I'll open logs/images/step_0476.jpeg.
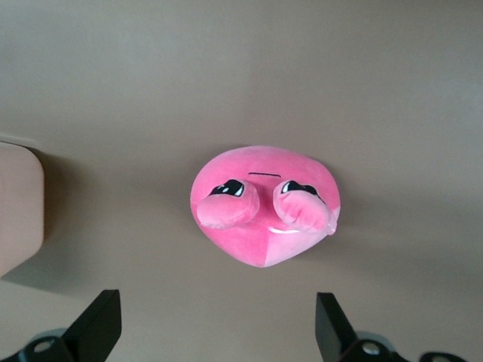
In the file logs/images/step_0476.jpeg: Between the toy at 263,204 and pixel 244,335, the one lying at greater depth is pixel 244,335.
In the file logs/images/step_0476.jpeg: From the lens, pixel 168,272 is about 54.7 cm away.
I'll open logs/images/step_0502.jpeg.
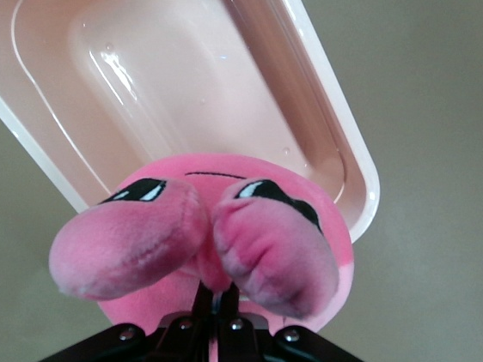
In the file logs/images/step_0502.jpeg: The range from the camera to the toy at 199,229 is 13.9 cm.
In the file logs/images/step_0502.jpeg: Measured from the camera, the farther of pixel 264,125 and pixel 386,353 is pixel 386,353.
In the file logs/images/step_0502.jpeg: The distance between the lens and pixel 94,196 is 29.1 cm.
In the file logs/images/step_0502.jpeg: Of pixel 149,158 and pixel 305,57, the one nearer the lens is pixel 305,57.
